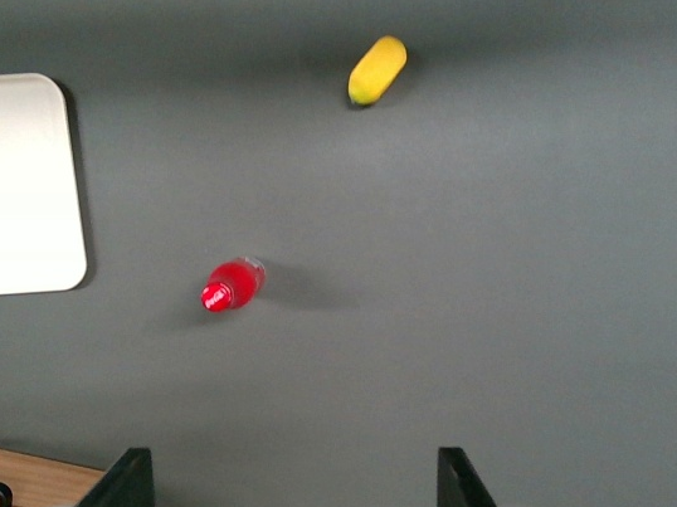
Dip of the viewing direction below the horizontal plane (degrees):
84
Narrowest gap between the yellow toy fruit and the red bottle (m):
0.225
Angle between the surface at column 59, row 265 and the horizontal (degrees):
0
